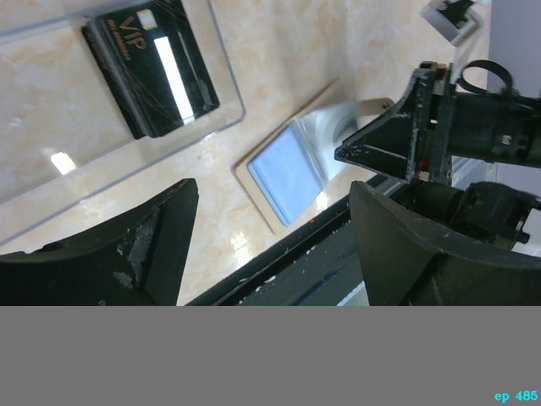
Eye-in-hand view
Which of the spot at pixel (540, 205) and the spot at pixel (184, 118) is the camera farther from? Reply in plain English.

When the spot at pixel (540, 205) and the spot at pixel (184, 118) are compared by camera distance, the farther is the spot at pixel (540, 205).

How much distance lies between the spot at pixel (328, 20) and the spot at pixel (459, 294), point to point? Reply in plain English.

In the real scene, the spot at pixel (328, 20) and the spot at pixel (459, 294) are separated by 323 mm, point to point.

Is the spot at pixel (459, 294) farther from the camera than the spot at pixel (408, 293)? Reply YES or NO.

NO

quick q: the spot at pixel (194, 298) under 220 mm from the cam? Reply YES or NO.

NO

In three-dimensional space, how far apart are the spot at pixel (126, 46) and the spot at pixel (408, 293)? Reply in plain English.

The spot at pixel (126, 46) and the spot at pixel (408, 293) are 203 mm apart.

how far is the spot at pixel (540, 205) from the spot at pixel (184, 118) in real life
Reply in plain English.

Taking depth into account, the spot at pixel (184, 118) and the spot at pixel (540, 205) are 425 mm apart.

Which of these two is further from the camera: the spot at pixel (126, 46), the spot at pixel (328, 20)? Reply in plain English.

Of the spot at pixel (126, 46) and the spot at pixel (328, 20), the one farther from the camera is the spot at pixel (328, 20).

